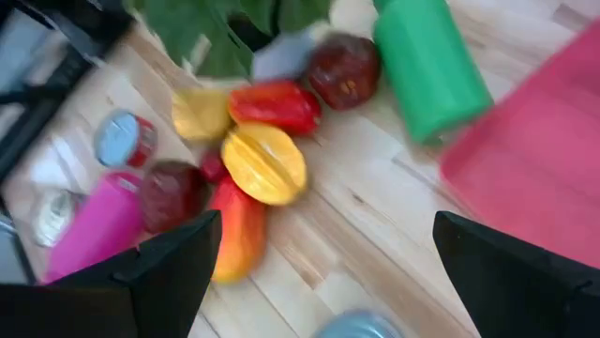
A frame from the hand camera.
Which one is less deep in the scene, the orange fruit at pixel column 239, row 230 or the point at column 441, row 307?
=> Pretty sure it's the point at column 441, row 307.
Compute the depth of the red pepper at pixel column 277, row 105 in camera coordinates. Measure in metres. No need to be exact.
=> Somewhere near 0.33 meters.
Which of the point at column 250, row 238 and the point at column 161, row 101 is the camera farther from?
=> Probably the point at column 161, row 101.
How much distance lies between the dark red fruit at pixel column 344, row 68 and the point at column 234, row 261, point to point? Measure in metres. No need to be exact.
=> approx 0.22 meters
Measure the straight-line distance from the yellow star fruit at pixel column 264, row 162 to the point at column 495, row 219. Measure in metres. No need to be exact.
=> Close to 0.22 meters.
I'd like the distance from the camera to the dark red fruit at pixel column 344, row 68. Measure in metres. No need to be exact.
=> 0.30 meters or so.
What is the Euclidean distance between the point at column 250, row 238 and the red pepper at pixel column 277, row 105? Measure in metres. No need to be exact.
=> 0.14 meters
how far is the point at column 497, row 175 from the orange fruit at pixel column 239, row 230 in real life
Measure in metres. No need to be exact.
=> About 0.25 meters, straight-line.
